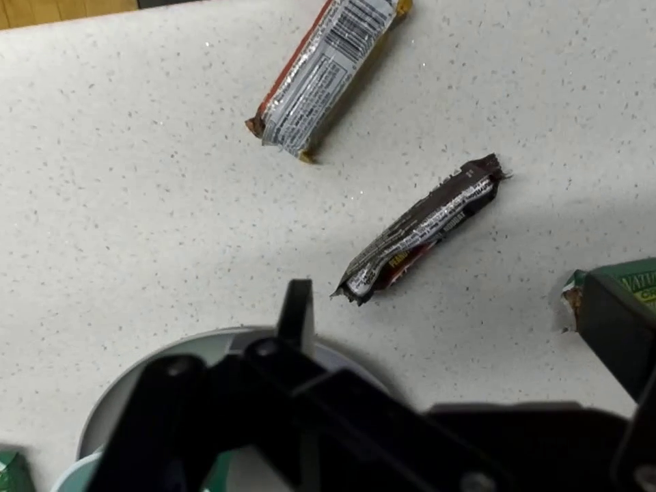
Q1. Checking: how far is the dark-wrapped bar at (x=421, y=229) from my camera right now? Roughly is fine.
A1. roughly 32cm

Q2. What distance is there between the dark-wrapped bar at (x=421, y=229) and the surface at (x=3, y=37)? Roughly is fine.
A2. roughly 29cm

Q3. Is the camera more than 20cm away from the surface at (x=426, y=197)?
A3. yes

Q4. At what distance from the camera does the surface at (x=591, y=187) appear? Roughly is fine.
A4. roughly 33cm

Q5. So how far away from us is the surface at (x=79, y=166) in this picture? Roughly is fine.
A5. roughly 34cm

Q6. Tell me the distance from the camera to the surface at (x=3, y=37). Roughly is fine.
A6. roughly 32cm

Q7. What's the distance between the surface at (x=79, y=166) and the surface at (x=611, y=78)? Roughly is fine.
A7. roughly 35cm

